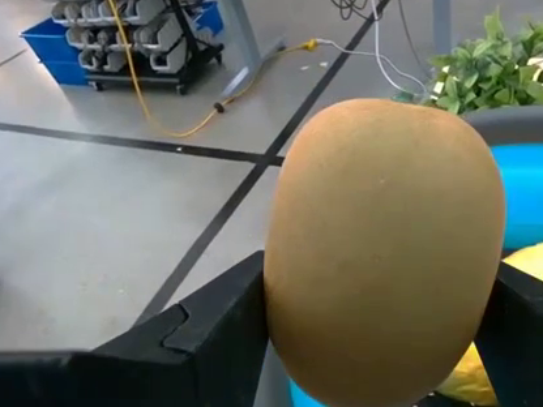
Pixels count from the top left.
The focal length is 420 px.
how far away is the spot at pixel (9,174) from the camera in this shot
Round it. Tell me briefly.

Somewhere near 2.6 m.

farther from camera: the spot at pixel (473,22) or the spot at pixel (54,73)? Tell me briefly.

My answer is the spot at pixel (54,73).

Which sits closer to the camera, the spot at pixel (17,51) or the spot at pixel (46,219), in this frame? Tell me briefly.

I'd say the spot at pixel (46,219).

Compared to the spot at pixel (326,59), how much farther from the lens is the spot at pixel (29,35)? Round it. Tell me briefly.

0.5 m farther.

